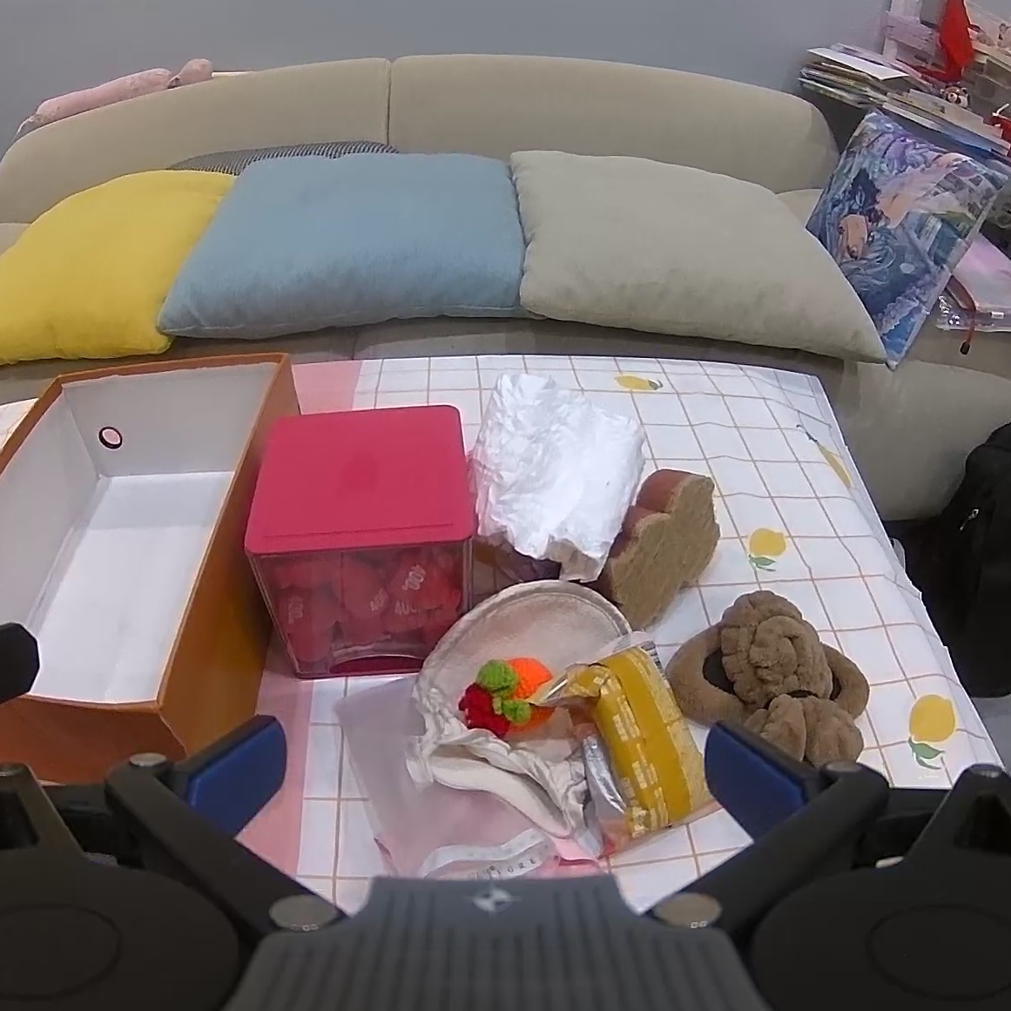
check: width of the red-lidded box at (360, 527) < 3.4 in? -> No.
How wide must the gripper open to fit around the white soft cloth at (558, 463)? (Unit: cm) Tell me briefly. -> Edge to edge, the white soft cloth at (558, 463) spans 9.9 cm.
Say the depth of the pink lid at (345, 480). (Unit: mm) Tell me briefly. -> From the lens, the pink lid at (345, 480) is about 351 mm away.
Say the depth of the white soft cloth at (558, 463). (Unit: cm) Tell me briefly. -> In camera coordinates, the white soft cloth at (558, 463) has a depth of 40.1 cm.
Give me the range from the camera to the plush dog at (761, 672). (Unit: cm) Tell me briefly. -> From where the picture was taken, the plush dog at (761, 672) is about 36.4 cm away.
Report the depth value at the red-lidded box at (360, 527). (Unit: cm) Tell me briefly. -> The red-lidded box at (360, 527) appears at a camera distance of 32.8 cm.
